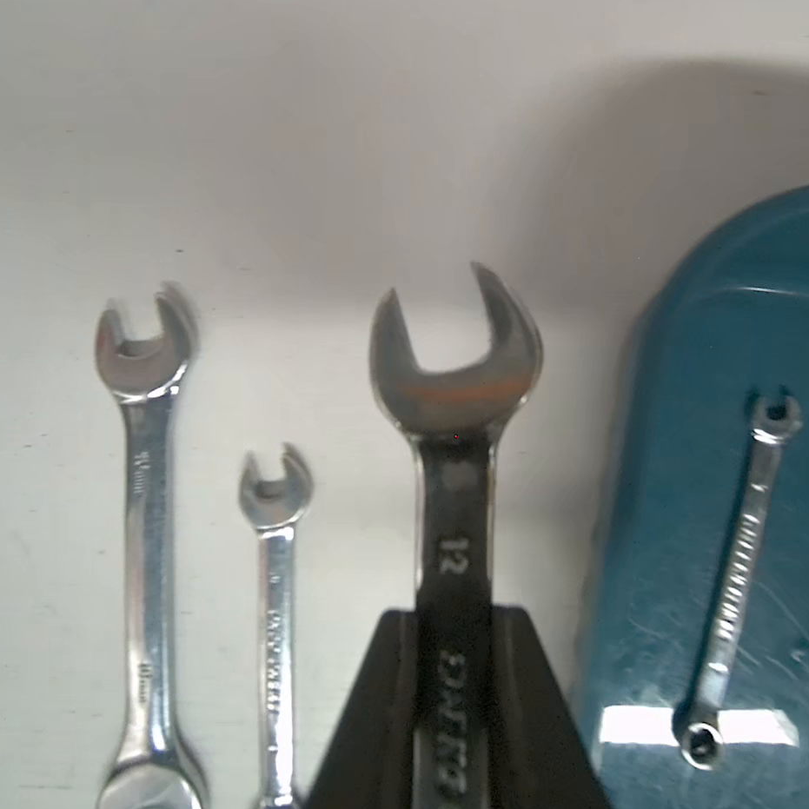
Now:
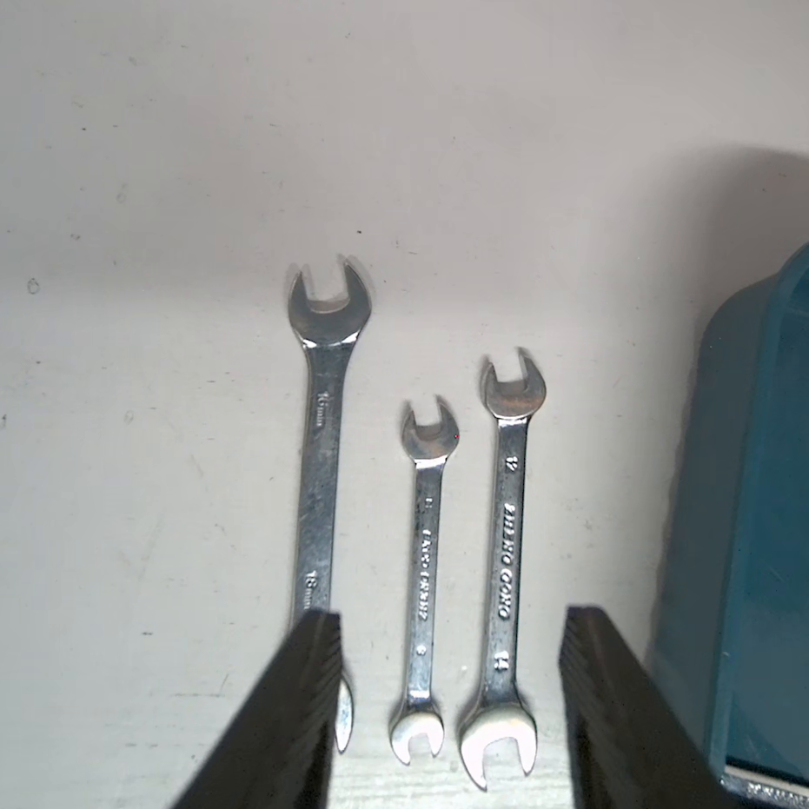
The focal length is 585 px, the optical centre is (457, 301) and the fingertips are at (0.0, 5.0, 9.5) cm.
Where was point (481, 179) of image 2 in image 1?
[325, 159]
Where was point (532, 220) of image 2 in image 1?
[392, 204]
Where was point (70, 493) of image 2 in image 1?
out of view
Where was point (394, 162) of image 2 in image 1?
[214, 155]
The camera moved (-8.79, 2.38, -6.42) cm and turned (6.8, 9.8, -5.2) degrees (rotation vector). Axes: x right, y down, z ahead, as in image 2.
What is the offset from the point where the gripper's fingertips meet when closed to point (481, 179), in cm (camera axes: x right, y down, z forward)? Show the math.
Match in image 1: (325, 159)
Lens distortion: small
Corrected for the turn = (325, 159) rotated by (-6.8, -9.8, 5.2) degrees = (230, 209)
Shift in x = 230 - 481 = -251 px
Pixels from centre = 230 - 457 = -227 px
Depth = (focal length × move right - pixels from centre × move ahead) / shift = (585 × (-8.79) - (-227) × (-6.42)) / (-251) = (-5142.15 - 1457.34) / (-251) = -6599.49 / (-251) = 26.3 cm
Right of the camera ≈ 1.1 cm
Down from the camera ≈ -5.1 cm
Offset = (right, down, depth) - fingertips = (1.1, -5.1, 26.3) - (0.0, 5.0, 9.5) = (1.1, -10.1, 16.8) cm
Would the fingertips close on that exact spot? no
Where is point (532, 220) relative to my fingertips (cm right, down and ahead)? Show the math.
Match in image 1: (392, 204)
Lens distortion: small
Corrected for the turn = (392, 204) rotated by (-6.8, -9.8, 5.2) degrees = (296, 262)
Shift in x = 296 - 532 = -236 px
Pixels from centre = 296 - 457 = -161 px
Depth = (focal length × move right - pixels from centre × move ahead) / shift = (585 × (-8.79) - (-161) × (-6.42)) / (-236) = (-5142.15 - 1033.62) / (-236) = -6175.77 / (-236) = 26.2 cm
Right of the camera ≈ 3.3 cm
Down from the camera ≈ -3.4 cm
Offset = (right, down, depth) - fingertips = (3.3, -3.4, 26.2) - (0.0, 5.0, 9.5) = (3.3, -8.4, 16.7) cm
Would the fingertips close on that exact spot? no
